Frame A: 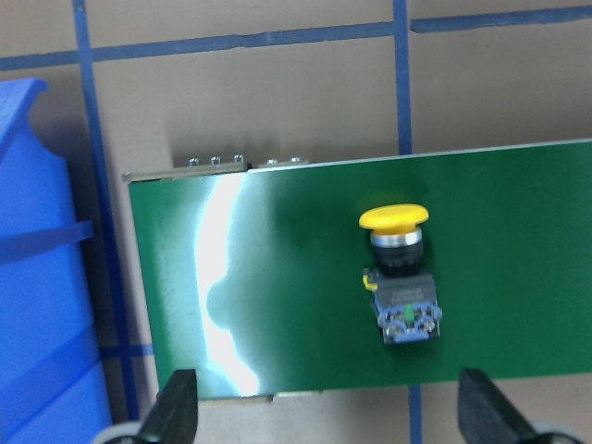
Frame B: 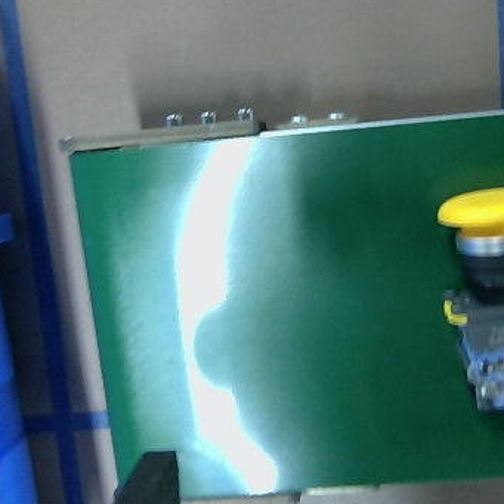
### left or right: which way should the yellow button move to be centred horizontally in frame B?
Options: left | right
left

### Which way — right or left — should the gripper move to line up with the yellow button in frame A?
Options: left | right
right

